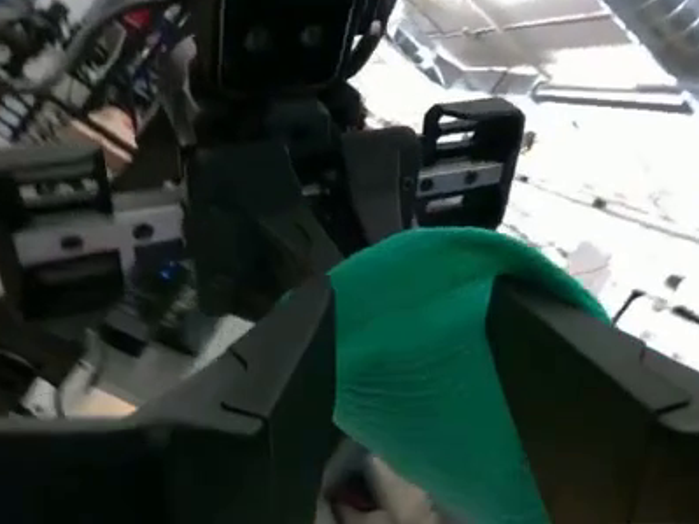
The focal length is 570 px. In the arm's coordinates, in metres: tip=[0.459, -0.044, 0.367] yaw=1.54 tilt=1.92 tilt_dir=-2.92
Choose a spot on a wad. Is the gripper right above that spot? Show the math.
Wad: at (410, 396)
Going straight down, the gripper lands at: (357, 380)
Gap right in the image ≈ 0.009 m
Gap up in the image ≈ -0.005 m
Image right, in the arm's axes = (cos(yaw), sin(yaw)) = (cos(1.54), sin(1.54)) = (0.031, 1.000)
Image up, in the arm's axes = (-sin(yaw), cos(yaw)) = (-1.000, 0.031)
Move = gap right · image right + gap up · image up = 0.009 · (0.031, 1.000) + (-0.005) · (-1.000, 0.031) = (0.005, 0.009) m
New position = tip + move = (0.459, -0.044) + (0.005, 0.009) = (0.464, -0.035) m
Distance to move = √(0.005² + 0.009²) = 0.010 m
Lined up (within 0.02 m)? 0.010 < 0.02, so yes
